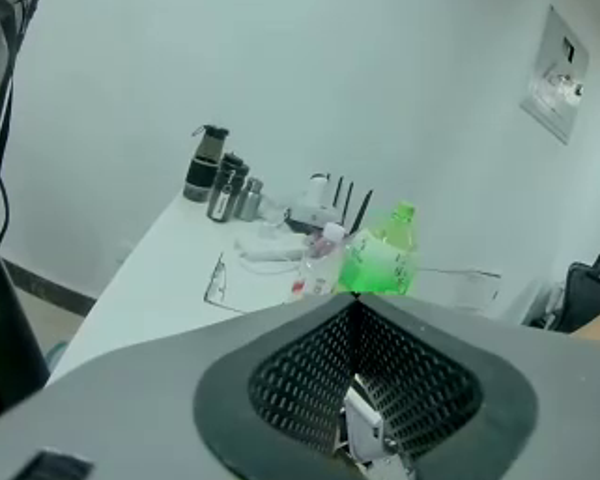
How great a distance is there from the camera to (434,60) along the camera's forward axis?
92.1cm

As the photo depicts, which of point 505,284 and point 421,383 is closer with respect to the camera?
point 421,383

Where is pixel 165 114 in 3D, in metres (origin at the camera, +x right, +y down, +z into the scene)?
(-0.494, -0.416, 0.916)

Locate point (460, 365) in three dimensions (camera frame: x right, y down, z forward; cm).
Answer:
(4.0, 3.5, 6.8)

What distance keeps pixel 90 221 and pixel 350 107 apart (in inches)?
43.72

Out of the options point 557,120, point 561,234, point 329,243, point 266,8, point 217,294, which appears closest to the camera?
point 329,243

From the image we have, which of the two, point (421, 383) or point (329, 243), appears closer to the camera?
point (421, 383)

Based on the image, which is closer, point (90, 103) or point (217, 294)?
point (217, 294)

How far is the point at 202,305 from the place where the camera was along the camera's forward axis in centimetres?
52.6

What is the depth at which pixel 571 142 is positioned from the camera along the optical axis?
1.028 m

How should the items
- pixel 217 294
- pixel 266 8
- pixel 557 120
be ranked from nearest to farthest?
pixel 217 294, pixel 266 8, pixel 557 120

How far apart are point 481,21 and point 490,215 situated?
929 mm

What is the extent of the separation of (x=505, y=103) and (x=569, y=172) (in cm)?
65.6

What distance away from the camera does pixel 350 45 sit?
0.870 m

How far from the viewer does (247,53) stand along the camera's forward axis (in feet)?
2.794

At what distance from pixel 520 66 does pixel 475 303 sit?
119.4cm

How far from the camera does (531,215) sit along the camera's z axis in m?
1.167

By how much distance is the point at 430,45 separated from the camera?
893mm

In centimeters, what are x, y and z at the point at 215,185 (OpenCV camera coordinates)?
(-24.6, -14.9, 81.6)

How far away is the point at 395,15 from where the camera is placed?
83.0 cm

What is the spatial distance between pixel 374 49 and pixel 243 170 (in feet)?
2.242

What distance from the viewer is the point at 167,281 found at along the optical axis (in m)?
0.542

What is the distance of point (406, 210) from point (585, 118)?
160.2 cm
